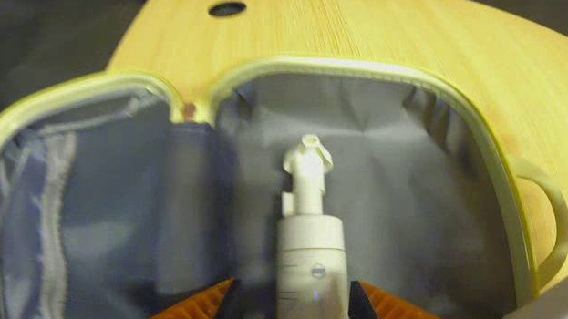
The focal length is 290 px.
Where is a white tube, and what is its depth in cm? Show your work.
Location: (311, 245)
Opposite edges: (278, 260), (345, 260)
Size in pixels = 345 - 278 = 67 px
Real size ≈ 3.9 cm
Distance = focal length · real size / size in pixels = 290 · 3.9 / 67 = 16.9 cm
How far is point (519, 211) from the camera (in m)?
0.156
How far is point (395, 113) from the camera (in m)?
0.250
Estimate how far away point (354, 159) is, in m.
0.256
